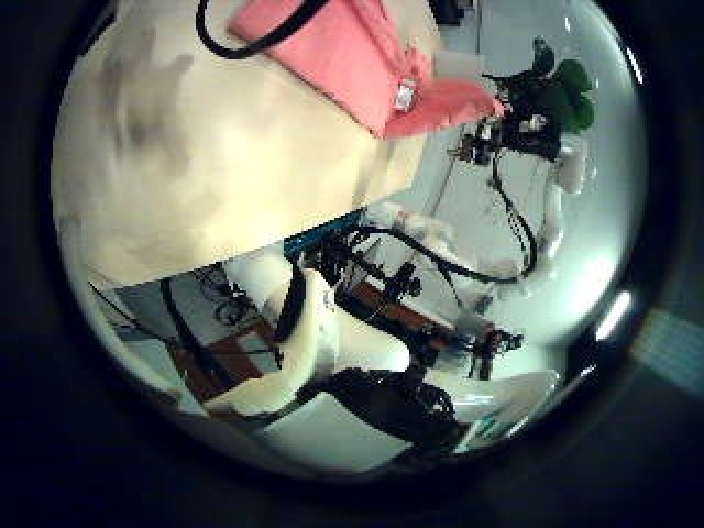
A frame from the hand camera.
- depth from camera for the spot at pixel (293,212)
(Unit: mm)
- 281 mm or so.
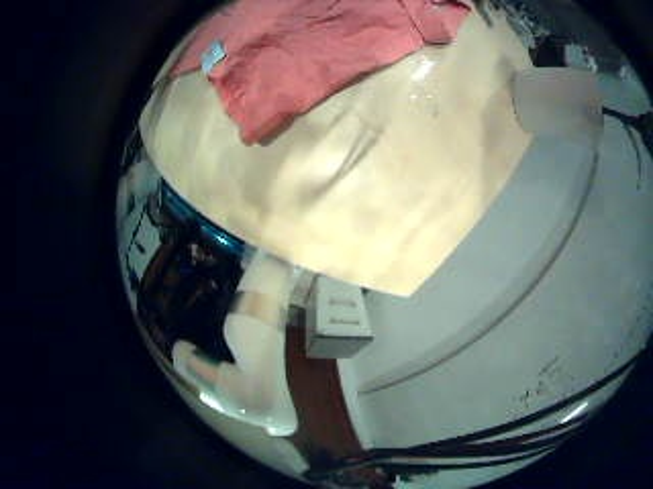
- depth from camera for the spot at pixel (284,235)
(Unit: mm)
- 220 mm or so.
